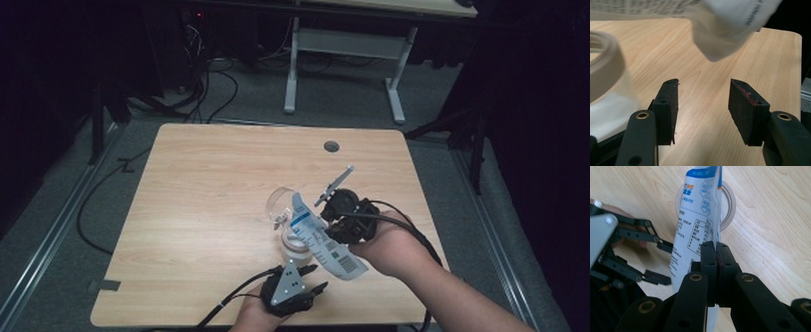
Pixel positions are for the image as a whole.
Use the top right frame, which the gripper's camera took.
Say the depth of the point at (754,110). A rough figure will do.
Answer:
7 cm
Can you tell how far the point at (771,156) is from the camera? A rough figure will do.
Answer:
7 cm
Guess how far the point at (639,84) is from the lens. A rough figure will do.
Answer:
20 cm
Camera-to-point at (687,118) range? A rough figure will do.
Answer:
16 cm
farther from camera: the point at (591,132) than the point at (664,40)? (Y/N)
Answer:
N
